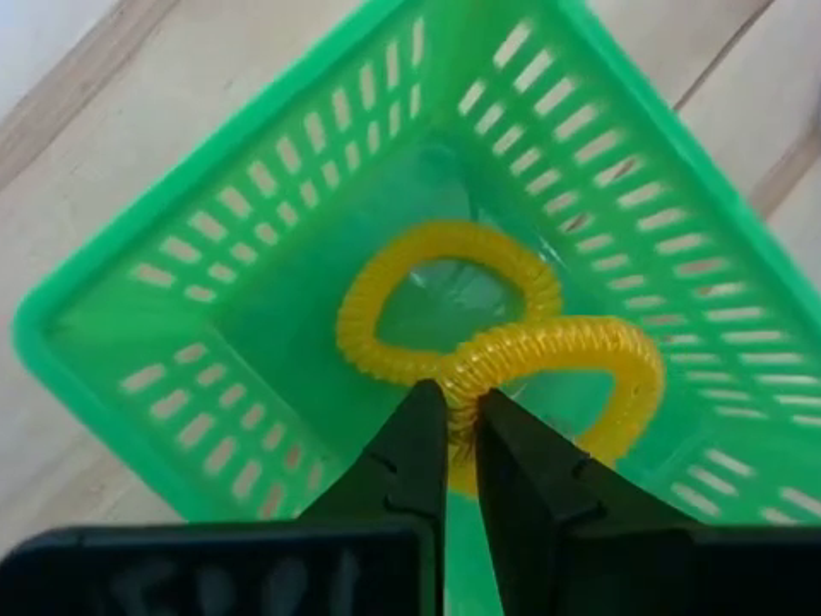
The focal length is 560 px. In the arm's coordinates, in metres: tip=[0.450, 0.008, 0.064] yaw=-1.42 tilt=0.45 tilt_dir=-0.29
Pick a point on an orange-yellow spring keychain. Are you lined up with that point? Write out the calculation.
Orange-yellow spring keychain: pixel (544, 343)
Going straight down, the gripper lands at: (418, 391)
Gap right in the picture ≈ 0.016 m
Gap up in the picture ≈ 0.013 m
Picture right, in the arm's axes = (cos(yaw), sin(yaw)) = (cos(-1.42), sin(-1.42)) = (0.150, -0.989)
Picture up, in the arm's axes = (-sin(yaw), cos(yaw)) = (0.989, 0.150)
Move = gap right · picture right + gap up · picture up = 0.016 · (0.150, -0.989) + 0.013 · (0.989, 0.150) = (0.015, -0.014) m
New position = tip + move = (0.450, 0.008) + (0.015, -0.014) = (0.465, -0.006) m
Length of the move = √(0.015² + (-0.014)²) = 0.021 m
Lined up (within 0.02 m)? 0.021 ≥ 0.02, so no
